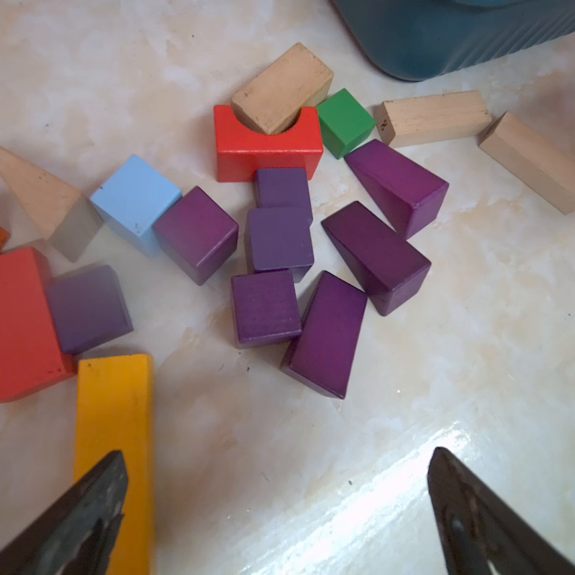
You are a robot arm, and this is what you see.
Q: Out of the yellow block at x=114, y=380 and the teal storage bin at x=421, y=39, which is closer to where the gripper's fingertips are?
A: The yellow block.
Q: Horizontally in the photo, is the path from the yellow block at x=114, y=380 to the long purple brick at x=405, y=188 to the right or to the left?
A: Right.
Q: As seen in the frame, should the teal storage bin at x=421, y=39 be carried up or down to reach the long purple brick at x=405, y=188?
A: Down.
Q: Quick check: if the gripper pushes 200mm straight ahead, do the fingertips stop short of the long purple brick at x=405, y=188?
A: Nope.
